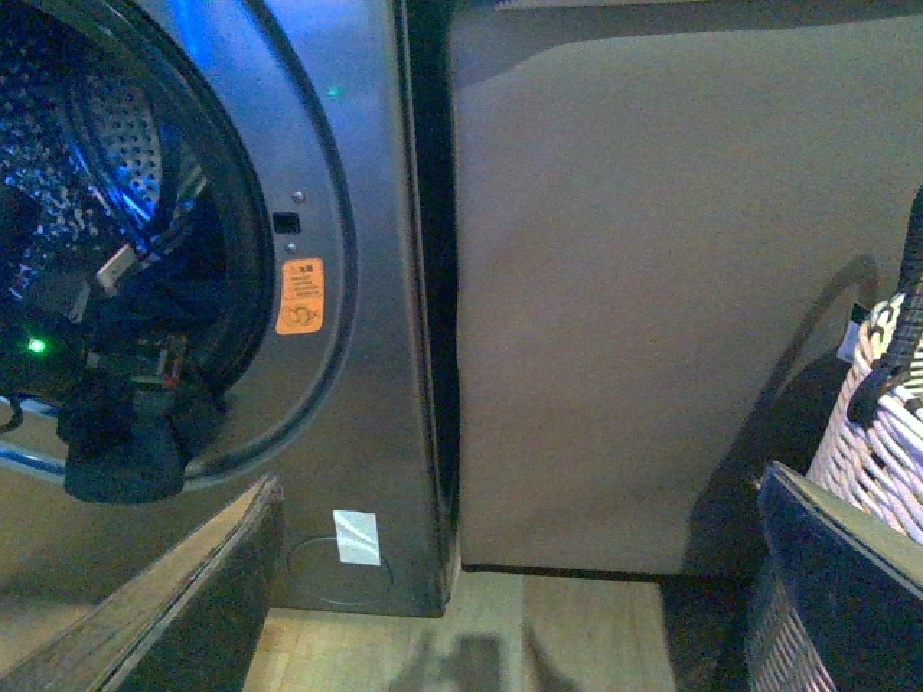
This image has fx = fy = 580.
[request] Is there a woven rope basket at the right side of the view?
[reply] Yes, there is.
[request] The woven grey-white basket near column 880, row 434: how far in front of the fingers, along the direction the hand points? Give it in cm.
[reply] 16.0
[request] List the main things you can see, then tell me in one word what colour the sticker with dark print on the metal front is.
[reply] Orange
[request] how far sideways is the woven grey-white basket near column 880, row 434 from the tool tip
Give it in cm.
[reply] right 20.9
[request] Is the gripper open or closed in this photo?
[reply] The gripper is open.
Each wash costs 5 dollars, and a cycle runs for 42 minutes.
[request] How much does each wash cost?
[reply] 5 dollars
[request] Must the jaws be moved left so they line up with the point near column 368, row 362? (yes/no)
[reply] yes
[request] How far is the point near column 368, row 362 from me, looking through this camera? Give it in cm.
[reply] 45.8
